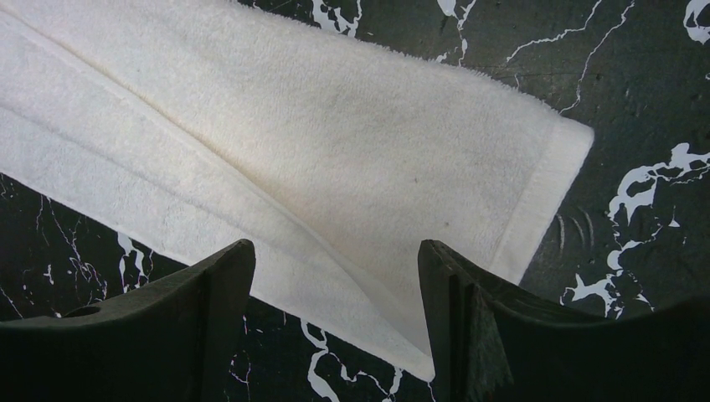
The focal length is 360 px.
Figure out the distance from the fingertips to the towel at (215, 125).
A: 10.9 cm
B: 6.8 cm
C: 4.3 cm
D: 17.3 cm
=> A
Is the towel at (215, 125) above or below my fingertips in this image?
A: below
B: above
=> B
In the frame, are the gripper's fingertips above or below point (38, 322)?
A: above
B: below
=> A
